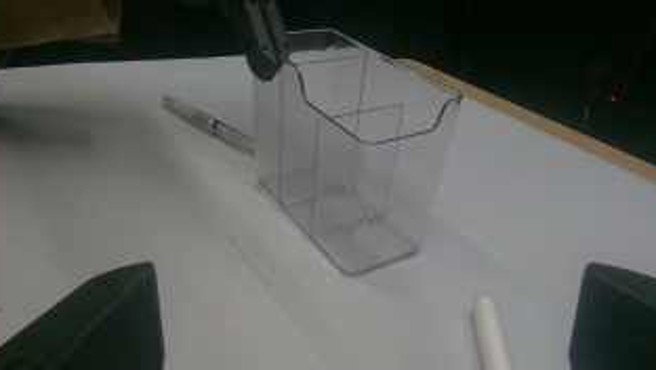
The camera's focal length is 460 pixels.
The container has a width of 0.127 m.
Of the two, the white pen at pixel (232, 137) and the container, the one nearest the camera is the container.
